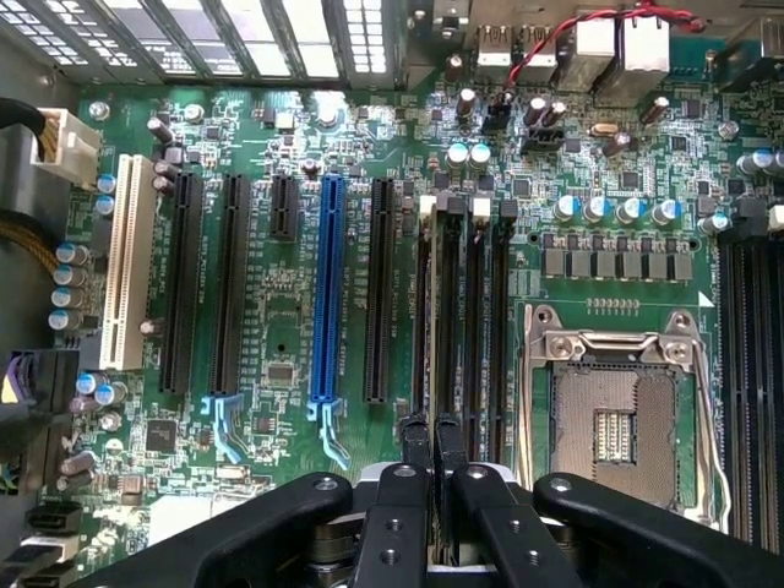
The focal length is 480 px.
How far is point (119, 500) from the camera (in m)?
0.19
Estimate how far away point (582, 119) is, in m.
0.20
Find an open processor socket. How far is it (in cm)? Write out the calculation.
Position in the image: (613, 429)
Endpoints: (518, 412), (711, 420)
Apparent span = √((711 − 518)² + (420 − 412)²) = 193 px
Physical span ≈ 7.5 cm
Distance from the camera = focal length × physical span ÷ apparent span = 480 × 7.5 ÷ 193 = 18.7 cm
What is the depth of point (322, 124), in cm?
20.6
